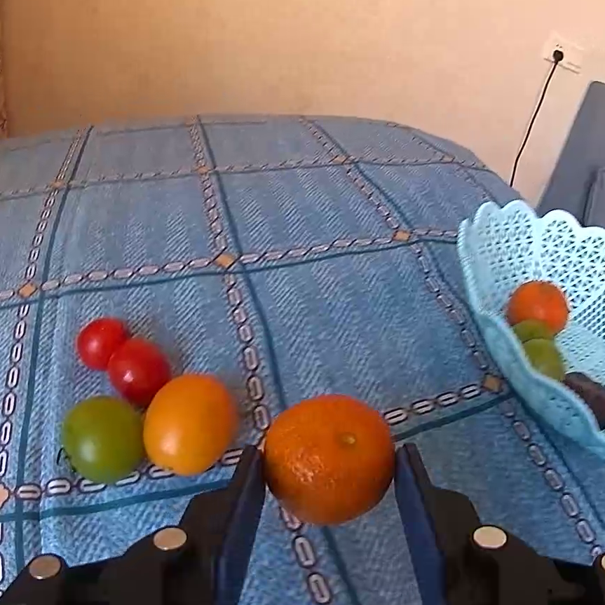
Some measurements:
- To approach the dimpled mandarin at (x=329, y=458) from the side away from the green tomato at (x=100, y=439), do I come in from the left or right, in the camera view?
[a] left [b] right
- [b] right
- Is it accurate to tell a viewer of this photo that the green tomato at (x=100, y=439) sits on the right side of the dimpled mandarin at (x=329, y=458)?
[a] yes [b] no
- [b] no
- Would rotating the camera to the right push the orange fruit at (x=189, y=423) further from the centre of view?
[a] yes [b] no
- [a] yes
